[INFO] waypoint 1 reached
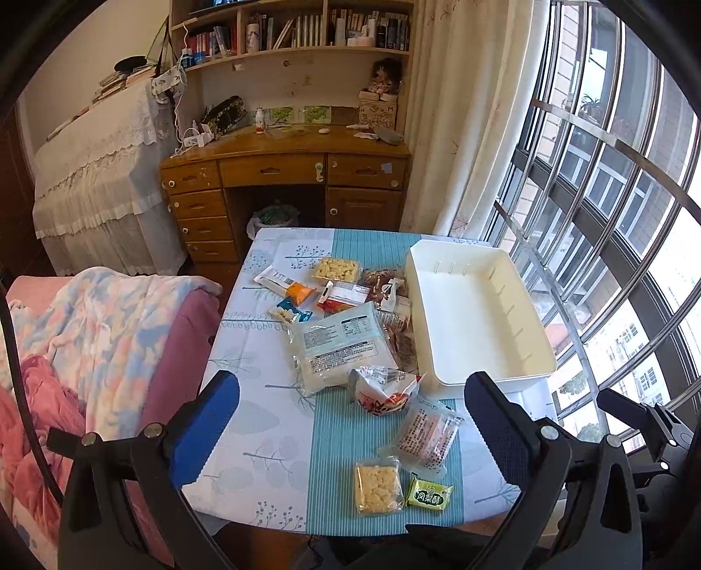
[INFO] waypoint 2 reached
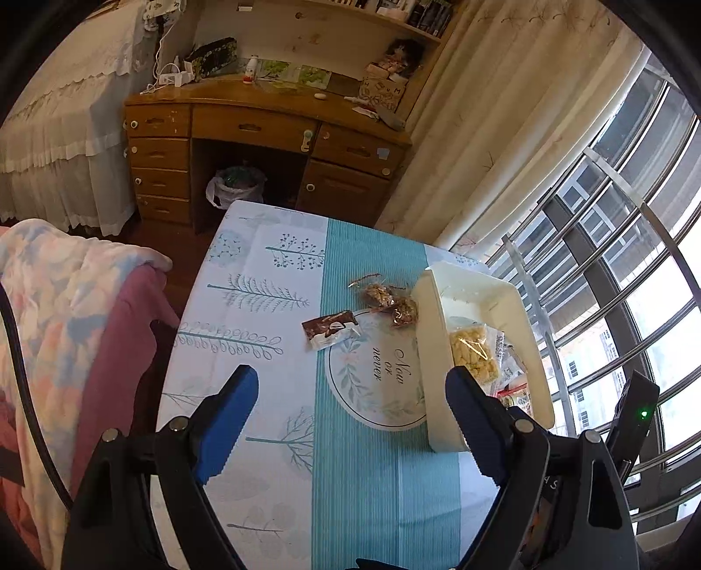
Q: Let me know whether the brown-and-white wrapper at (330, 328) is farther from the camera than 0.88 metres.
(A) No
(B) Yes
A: (A)
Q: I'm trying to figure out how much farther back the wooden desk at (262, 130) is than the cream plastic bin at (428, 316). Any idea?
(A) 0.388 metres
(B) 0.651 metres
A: (A)
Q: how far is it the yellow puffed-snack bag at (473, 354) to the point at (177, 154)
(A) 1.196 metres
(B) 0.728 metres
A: (A)
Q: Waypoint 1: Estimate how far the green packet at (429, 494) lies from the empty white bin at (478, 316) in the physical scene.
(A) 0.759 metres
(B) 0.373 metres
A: (B)
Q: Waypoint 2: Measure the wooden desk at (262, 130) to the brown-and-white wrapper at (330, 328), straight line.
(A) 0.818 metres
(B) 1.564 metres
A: (A)
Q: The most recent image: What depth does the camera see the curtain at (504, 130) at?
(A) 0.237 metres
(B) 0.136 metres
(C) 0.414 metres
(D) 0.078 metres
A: (C)
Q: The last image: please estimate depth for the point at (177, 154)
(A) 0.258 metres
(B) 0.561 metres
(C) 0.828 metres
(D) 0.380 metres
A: (C)
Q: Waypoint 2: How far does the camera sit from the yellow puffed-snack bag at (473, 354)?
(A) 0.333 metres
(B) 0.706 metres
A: (A)
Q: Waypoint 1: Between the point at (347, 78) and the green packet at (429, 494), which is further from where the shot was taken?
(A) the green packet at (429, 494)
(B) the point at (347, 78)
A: (B)
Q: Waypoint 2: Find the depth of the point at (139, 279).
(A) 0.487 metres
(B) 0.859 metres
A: (A)
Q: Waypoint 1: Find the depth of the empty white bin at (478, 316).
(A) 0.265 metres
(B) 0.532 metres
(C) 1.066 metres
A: (B)
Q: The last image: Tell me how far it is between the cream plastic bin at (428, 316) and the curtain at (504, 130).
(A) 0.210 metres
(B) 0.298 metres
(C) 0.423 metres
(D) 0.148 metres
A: (C)
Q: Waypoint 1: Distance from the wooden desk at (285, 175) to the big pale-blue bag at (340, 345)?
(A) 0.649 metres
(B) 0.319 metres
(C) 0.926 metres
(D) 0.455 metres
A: (C)
